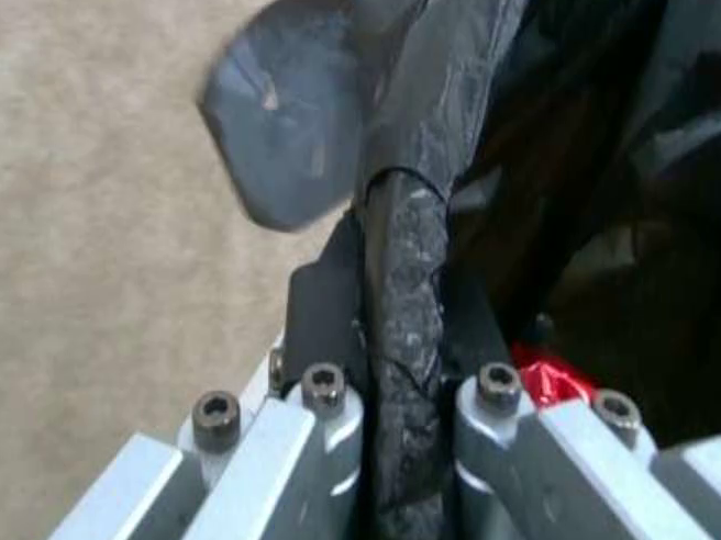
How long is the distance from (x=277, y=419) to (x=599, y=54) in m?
0.136

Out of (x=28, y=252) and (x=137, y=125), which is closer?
(x=28, y=252)

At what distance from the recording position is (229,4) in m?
0.804

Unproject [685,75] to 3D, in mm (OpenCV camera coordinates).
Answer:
(102, -46, 175)

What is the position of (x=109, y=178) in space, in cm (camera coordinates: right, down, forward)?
(-27.5, -7.5, 57.0)

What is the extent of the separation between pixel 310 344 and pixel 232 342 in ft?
1.675

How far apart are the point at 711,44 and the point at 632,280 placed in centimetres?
6.6

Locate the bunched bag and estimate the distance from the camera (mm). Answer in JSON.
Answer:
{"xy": [402, 303], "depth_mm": 102}

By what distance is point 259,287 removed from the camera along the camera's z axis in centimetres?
64.7

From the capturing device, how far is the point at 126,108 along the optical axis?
617 mm

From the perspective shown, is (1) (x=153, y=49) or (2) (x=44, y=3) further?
(1) (x=153, y=49)

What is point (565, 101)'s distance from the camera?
0.566ft

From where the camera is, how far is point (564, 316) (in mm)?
215

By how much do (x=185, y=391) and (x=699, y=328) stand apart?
1.496 ft

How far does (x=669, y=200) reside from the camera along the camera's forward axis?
0.192 meters

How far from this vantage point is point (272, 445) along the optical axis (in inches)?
3.14

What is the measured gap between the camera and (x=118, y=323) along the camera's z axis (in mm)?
521

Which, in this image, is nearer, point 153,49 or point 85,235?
point 85,235
